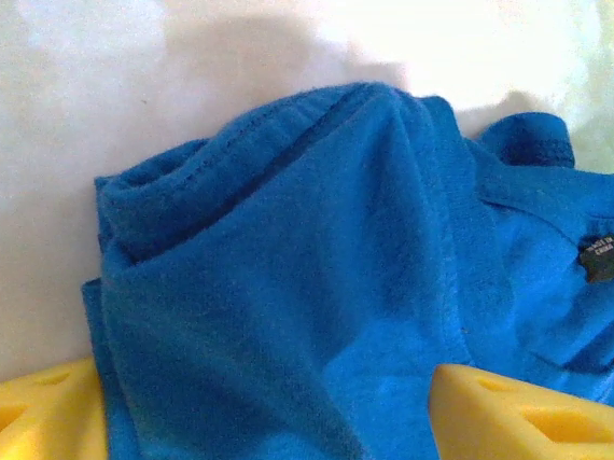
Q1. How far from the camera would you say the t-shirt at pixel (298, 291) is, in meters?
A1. 0.084

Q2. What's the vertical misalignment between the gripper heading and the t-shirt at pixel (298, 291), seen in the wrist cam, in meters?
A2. up by 0.024

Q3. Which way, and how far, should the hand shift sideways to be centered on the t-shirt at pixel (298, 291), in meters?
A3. right by 0.005

